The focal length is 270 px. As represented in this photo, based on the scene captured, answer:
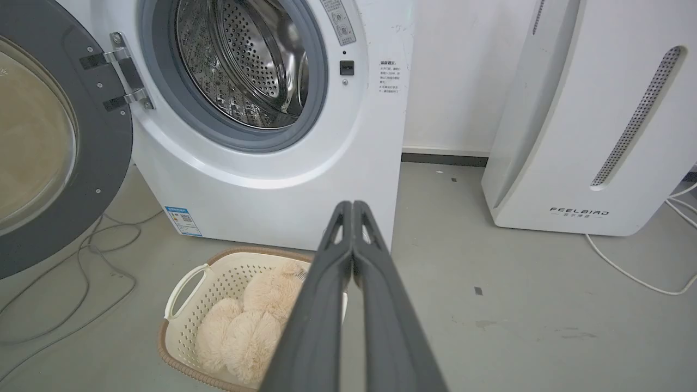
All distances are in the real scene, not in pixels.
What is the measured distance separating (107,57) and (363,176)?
49.5 cm

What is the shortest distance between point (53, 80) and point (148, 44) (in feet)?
0.501

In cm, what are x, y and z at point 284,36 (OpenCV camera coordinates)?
(-17.6, -44.3, 75.3)

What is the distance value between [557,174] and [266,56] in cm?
82.9

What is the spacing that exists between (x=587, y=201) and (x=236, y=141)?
84.9 centimetres

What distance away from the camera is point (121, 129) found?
49.0 cm

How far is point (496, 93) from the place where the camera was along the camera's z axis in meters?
0.852

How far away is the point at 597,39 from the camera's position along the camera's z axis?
17.41 inches

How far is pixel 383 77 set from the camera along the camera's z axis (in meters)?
0.402

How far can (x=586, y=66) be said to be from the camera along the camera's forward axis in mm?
470

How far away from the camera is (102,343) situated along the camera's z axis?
567 millimetres

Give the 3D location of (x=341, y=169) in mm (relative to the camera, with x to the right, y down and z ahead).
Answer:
(-10, -47, 523)

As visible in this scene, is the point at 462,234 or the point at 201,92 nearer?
the point at 201,92

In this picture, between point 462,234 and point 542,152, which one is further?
point 462,234

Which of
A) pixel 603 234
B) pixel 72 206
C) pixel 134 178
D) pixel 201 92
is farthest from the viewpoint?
pixel 134 178

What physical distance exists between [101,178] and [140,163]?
14.5 cm

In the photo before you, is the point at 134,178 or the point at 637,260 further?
the point at 134,178

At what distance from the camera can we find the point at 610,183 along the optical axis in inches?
23.85

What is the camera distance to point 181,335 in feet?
1.530

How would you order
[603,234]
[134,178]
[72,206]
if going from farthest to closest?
[134,178] > [603,234] > [72,206]

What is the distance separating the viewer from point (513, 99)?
67.4cm

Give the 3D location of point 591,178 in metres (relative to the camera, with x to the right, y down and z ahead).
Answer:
(0.570, -0.035, 0.608)

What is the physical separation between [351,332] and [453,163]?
749mm
